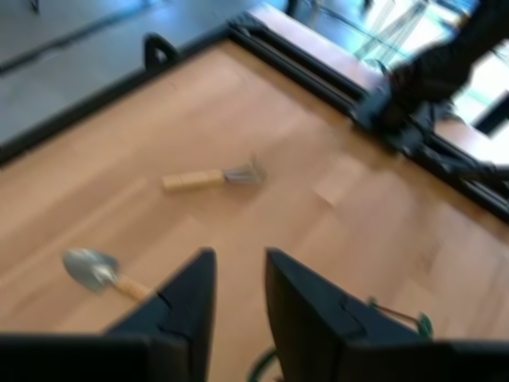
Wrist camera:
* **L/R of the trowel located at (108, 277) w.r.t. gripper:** left
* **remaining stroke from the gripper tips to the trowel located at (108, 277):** 11.5 inches
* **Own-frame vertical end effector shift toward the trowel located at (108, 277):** down
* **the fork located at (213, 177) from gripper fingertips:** 17.1 inches
